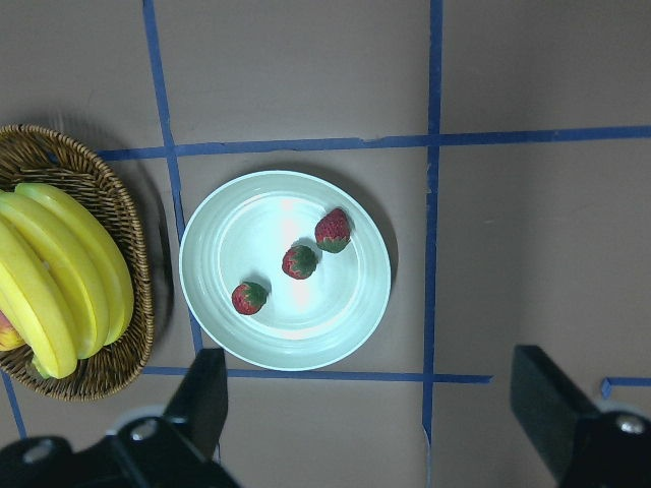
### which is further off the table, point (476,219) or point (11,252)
point (11,252)

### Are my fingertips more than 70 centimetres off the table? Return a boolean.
false

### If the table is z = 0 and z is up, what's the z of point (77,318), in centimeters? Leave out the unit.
8.9

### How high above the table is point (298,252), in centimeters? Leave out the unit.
2.8

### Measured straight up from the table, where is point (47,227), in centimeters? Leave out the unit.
7.3

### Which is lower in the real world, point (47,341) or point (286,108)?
point (286,108)

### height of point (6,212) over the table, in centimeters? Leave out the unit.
7.8

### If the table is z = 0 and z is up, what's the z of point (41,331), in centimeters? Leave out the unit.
12.0

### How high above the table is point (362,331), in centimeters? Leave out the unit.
2.1

